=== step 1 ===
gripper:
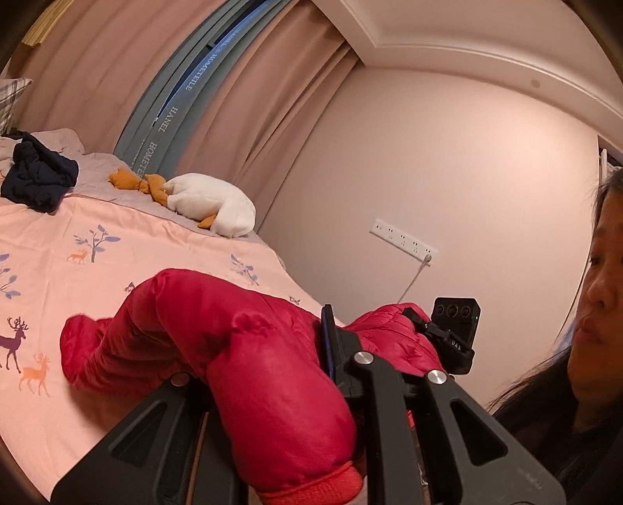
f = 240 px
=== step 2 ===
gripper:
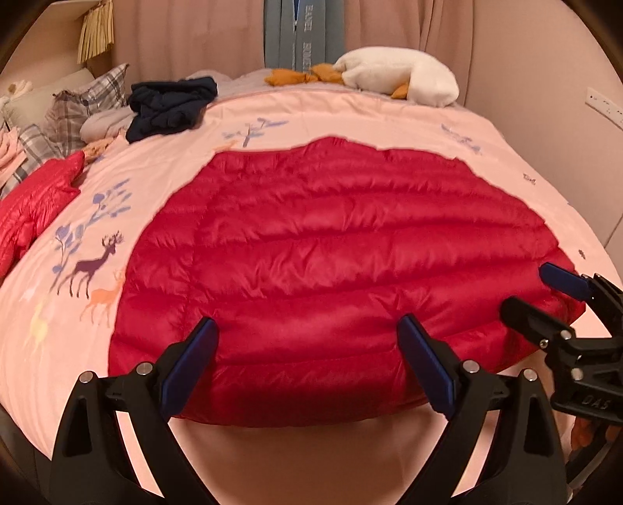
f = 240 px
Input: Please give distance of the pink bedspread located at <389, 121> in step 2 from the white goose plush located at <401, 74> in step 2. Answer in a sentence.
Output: The estimated distance from the white goose plush located at <401, 74> in step 2 to the pink bedspread located at <389, 121> in step 2 is 0.9 ft.
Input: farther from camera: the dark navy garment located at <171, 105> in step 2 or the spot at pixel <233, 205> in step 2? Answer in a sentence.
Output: Comparing the dark navy garment located at <171, 105> in step 2 with the spot at pixel <233, 205> in step 2, the object at greater depth is the dark navy garment located at <171, 105> in step 2.
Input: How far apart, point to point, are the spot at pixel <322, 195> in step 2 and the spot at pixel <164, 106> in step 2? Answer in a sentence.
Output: The estimated distance from the spot at pixel <164, 106> in step 2 to the spot at pixel <322, 195> in step 2 is 2.2 ft.
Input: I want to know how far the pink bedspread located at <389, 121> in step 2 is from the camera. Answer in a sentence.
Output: Along the camera's viewing axis, the pink bedspread located at <389, 121> in step 2 is 1.9 ft out.
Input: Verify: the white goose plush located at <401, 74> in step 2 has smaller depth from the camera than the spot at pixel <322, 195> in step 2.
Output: No
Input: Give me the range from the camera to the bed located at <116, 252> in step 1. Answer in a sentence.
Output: The z-distance from the camera to the bed located at <116, 252> in step 1 is 1.7 ft.
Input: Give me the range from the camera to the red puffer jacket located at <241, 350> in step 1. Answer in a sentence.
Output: The range from the camera to the red puffer jacket located at <241, 350> in step 1 is 0.2 ft.
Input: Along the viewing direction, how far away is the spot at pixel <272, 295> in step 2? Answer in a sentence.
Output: The camera is separated from the spot at pixel <272, 295> in step 2 by 0.4 ft.
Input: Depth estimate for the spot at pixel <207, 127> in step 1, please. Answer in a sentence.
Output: The distance between the camera and the spot at pixel <207, 127> in step 1 comes out to 4.3 ft.
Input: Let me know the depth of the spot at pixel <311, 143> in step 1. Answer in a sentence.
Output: The camera sees the spot at pixel <311, 143> in step 1 at a depth of 6.1 ft.
